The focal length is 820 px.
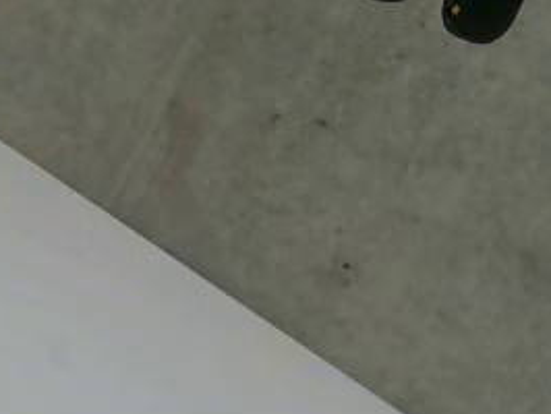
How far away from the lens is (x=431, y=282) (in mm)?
668

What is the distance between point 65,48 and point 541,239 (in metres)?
0.431

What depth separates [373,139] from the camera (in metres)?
0.667

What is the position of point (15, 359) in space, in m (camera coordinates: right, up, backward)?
(-0.145, -0.086, -0.441)

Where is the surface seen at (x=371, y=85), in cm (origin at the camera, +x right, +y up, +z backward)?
(7.3, 9.5, -66.3)

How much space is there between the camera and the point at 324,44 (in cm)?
66.8

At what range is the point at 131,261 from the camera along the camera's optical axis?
665 millimetres

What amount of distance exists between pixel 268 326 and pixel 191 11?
0.901 feet

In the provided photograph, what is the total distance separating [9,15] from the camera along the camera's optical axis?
0.744 m

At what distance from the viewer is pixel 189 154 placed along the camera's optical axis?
71.1 centimetres

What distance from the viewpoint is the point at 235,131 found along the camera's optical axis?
69.7 centimetres

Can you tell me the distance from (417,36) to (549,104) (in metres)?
0.107

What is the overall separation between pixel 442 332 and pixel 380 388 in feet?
0.228

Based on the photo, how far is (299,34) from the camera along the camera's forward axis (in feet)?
2.210

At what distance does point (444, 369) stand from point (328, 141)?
0.664 feet

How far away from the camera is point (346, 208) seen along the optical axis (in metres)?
0.679

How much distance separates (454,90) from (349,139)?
0.087 meters

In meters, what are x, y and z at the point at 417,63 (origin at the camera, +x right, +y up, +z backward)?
(0.105, 0.110, -0.652)
